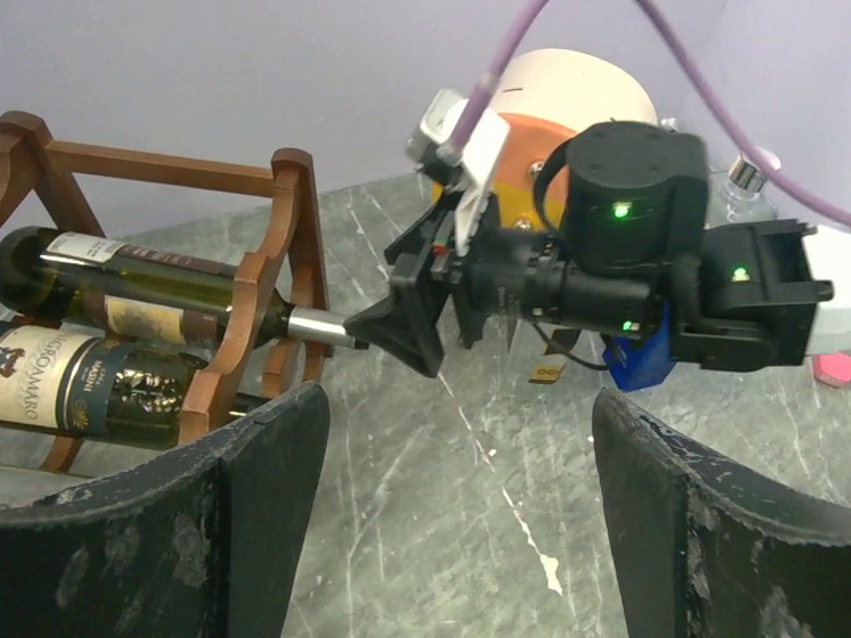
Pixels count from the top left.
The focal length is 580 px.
Query: From the wrist camera view, how far is the wine bottle at 39,379 from the fingertips?
a: 25.0cm b: 37.7cm c: 16.7cm
Result: b
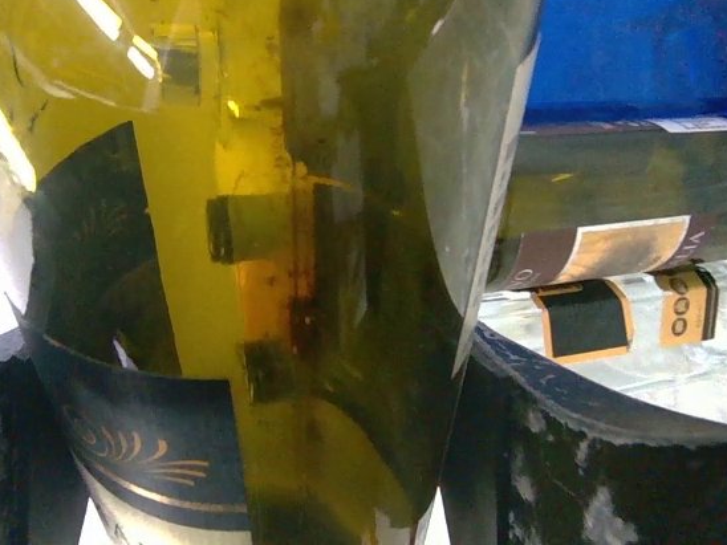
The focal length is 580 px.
Query: From the wrist camera view, how far is the wine bottle at 638,194 from the fingertips?
a: 17.8cm b: 28.5cm c: 73.4cm d: 45.7cm
Result: a
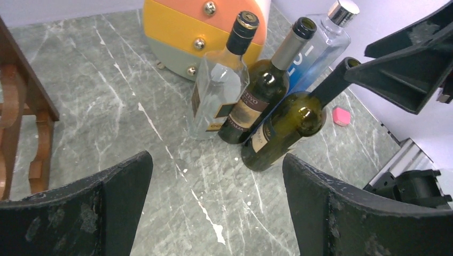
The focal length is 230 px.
Query: From the wrist camera view, how far is the wine bottle at 222,77 from the fingertips?
a: 20.3cm b: 30.8cm
Result: a
